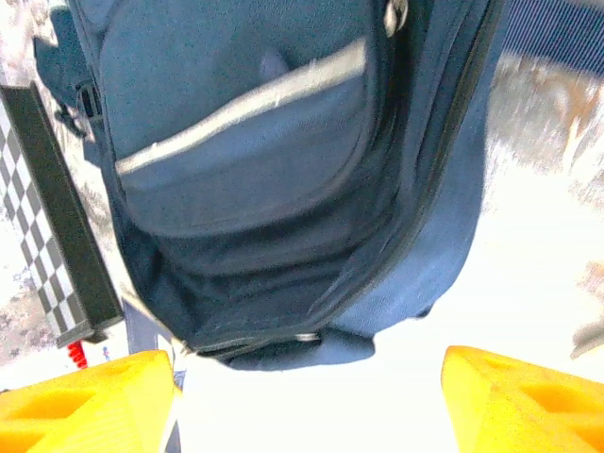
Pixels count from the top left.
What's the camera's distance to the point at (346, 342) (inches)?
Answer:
Somewhere near 7.2 in.
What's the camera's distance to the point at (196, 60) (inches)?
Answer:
Somewhere near 8.2 in.
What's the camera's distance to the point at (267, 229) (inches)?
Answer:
Somewhere near 8.0 in.
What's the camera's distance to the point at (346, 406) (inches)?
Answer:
Somewhere near 10.6 in.
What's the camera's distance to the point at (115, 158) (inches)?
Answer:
Somewhere near 11.4 in.
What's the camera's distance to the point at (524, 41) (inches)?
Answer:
Somewhere near 6.2 in.
